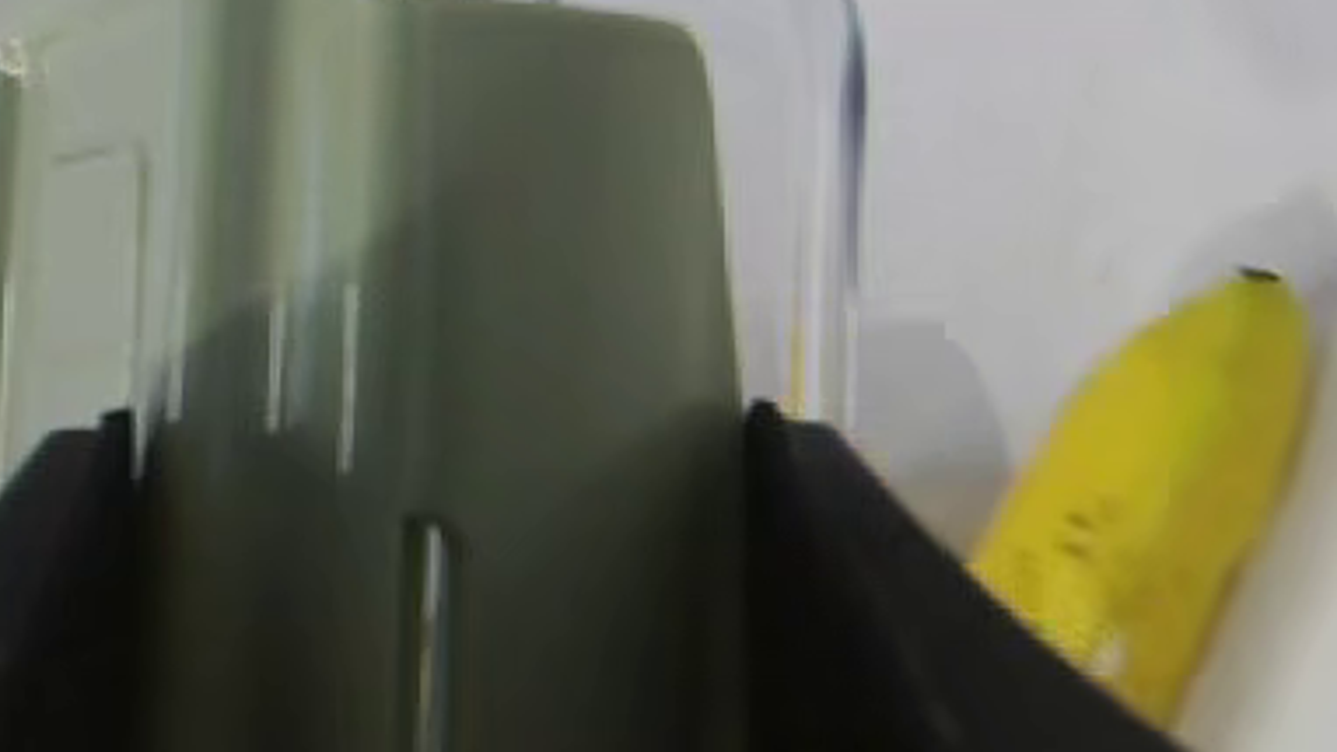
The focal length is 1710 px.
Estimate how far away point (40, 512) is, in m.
0.099
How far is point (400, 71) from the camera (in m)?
0.104
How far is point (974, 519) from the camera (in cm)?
35.5
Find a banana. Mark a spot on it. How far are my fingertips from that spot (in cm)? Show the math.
Where the fingertips would meet: pixel (432, 523), depth ≈ 12.1 cm
Banana: pixel (1121, 540), depth ≈ 29.3 cm
Forward = object depth - fingertip depth = 29.3 - 12.1 = 17.2 cm
Right of the fingertips ≈ 11.5 cm
Down from the fingertips ≈ 3.9 cm
Total distance = sqrt(forward^2 + right^2 + down^2) = sqrt(17.2^2 + 11.5^2 + 3.9^2) = 21.1 cm
